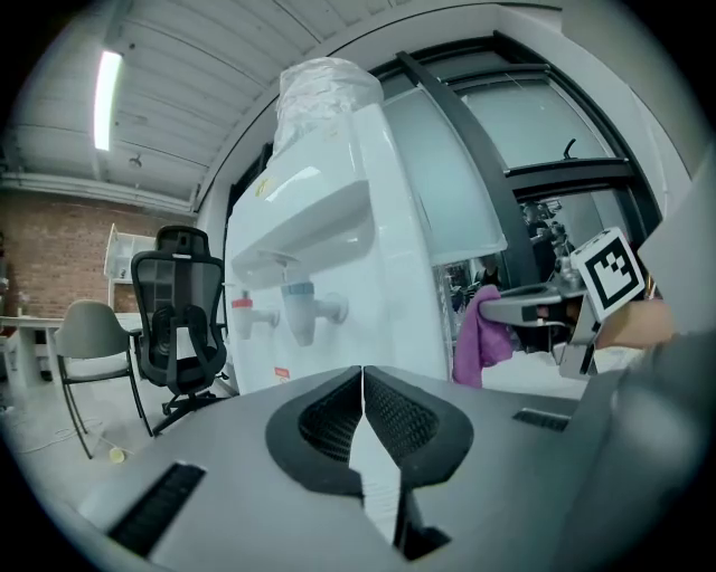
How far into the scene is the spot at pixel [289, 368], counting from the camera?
19.3 cm

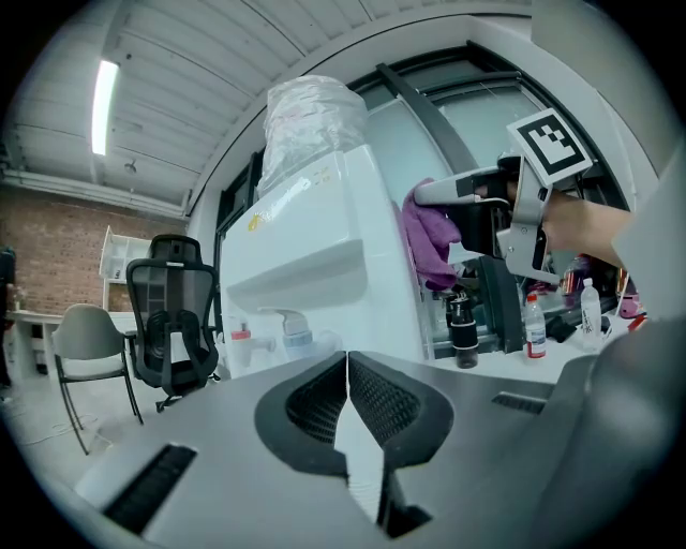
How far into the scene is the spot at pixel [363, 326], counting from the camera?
14.7 cm

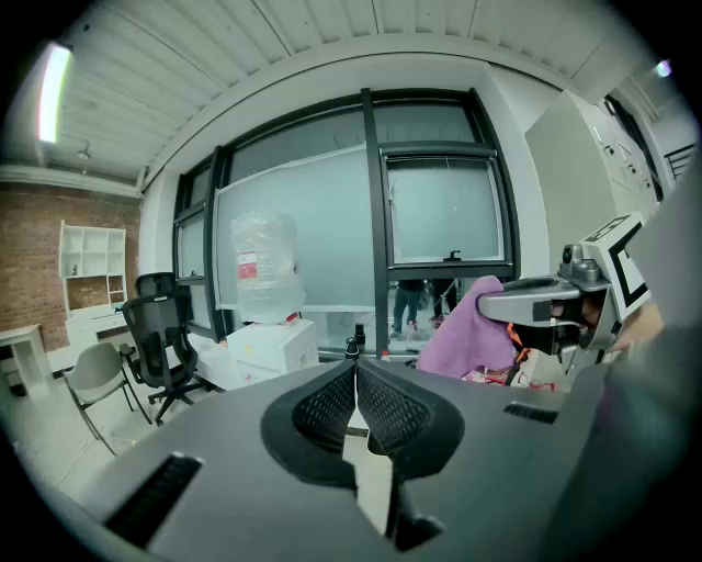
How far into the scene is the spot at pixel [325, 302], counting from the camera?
121.2 cm

